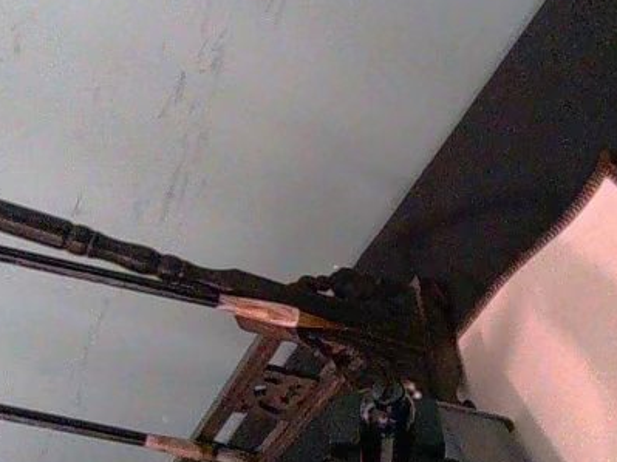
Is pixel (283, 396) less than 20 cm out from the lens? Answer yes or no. no
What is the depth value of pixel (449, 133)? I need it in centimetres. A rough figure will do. 43 cm
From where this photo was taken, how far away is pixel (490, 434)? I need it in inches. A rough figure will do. 10 in
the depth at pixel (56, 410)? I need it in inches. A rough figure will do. 26 in
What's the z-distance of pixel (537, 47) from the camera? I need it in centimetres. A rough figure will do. 35 cm
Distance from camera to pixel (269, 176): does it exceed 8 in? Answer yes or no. yes
